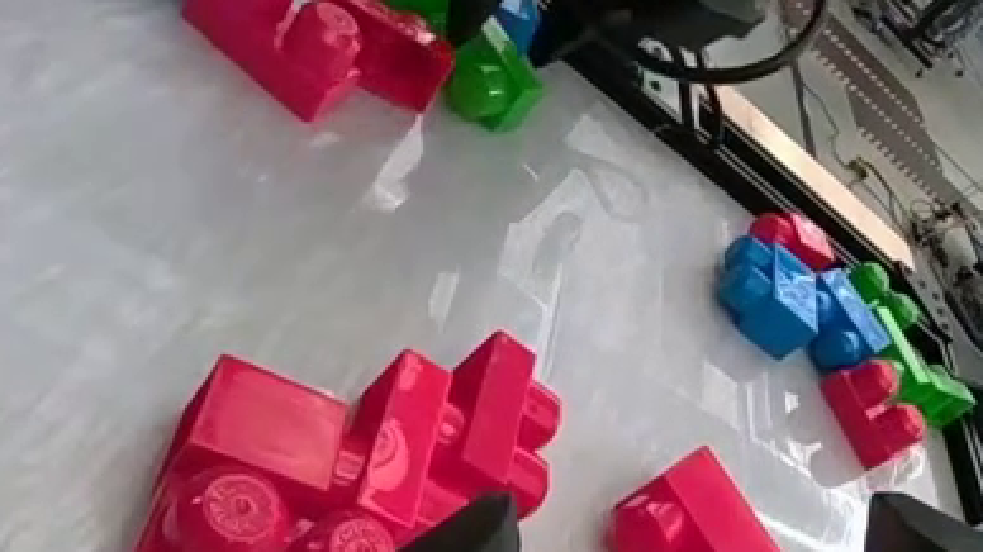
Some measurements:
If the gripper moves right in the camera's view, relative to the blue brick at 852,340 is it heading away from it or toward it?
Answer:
toward it
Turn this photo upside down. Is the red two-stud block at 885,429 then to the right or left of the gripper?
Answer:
left
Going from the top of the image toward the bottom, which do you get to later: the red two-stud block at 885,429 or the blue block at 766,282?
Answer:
the red two-stud block
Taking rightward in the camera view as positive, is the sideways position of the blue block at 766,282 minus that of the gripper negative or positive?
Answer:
positive
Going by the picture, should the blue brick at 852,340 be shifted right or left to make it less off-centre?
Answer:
left
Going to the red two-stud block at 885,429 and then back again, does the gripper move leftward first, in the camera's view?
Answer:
no
